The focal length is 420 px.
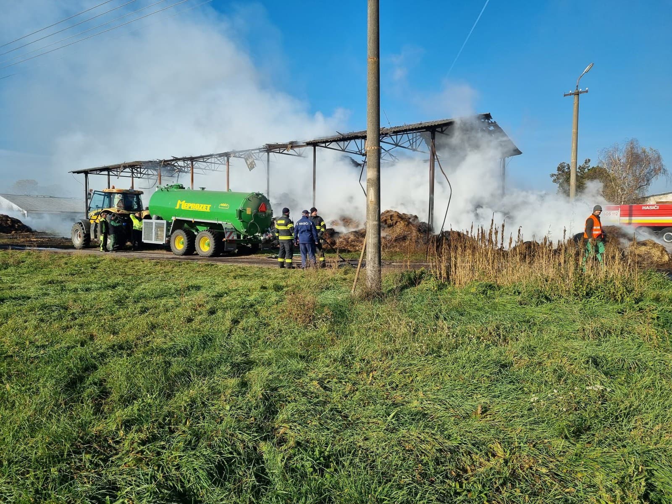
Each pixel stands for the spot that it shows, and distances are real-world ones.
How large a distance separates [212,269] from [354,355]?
22.8 ft

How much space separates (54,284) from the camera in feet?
25.0

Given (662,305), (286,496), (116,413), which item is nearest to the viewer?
(286,496)

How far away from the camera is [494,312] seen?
5.35 m

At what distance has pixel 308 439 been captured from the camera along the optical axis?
2705 millimetres

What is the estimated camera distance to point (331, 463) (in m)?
2.48

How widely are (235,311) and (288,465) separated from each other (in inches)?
134

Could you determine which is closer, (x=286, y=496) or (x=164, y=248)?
(x=286, y=496)

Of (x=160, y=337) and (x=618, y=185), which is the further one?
(x=618, y=185)

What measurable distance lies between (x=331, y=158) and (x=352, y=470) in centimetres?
2366

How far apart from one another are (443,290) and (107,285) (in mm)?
5850

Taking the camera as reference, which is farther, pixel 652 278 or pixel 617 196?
pixel 617 196

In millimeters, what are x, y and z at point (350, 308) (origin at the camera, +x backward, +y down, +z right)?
(-5617, 751, 200)

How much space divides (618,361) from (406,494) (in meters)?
2.81

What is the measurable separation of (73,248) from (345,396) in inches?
741

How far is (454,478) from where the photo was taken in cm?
239

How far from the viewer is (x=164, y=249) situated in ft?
57.4

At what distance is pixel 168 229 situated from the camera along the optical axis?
15.2m

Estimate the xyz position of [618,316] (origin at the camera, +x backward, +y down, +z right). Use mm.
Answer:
(-5090, 777, 3428)

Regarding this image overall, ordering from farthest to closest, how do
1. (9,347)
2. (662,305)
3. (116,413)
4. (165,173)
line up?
(165,173) → (662,305) → (9,347) → (116,413)

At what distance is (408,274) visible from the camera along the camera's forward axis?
7379 millimetres

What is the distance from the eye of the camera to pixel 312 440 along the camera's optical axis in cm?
269

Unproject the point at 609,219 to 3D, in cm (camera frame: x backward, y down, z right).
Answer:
(-1934, -148, 1262)
